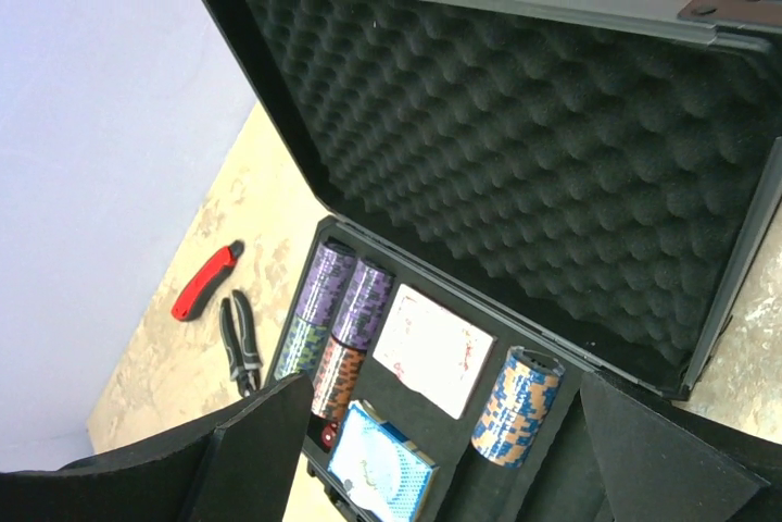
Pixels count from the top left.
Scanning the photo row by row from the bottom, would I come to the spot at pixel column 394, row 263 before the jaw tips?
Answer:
no
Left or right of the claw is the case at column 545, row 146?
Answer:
right
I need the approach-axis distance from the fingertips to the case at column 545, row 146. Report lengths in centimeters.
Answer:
roughly 11.1 cm
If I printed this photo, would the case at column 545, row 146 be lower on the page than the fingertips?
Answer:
no
